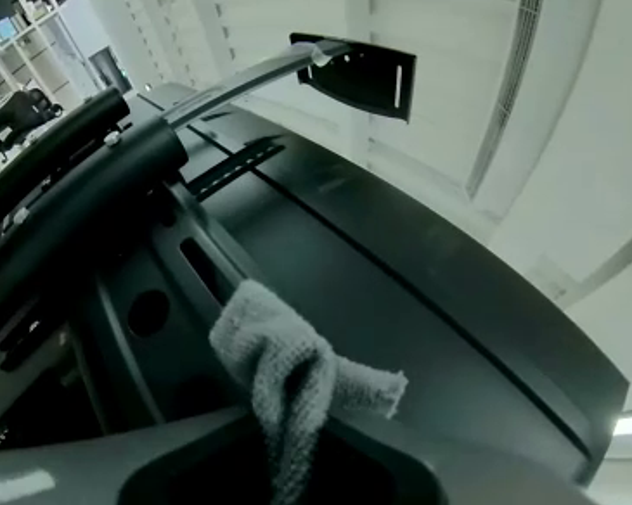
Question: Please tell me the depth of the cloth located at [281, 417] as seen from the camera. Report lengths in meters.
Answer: about 0.079 meters

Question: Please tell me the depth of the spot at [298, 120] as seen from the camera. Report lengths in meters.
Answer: about 2.385 meters

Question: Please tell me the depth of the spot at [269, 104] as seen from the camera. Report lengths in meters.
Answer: about 2.542 meters

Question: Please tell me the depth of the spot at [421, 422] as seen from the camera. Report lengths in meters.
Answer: about 0.161 meters

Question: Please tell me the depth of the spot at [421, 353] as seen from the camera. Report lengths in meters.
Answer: about 0.192 meters

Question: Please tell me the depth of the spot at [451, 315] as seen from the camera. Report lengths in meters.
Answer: about 0.213 meters

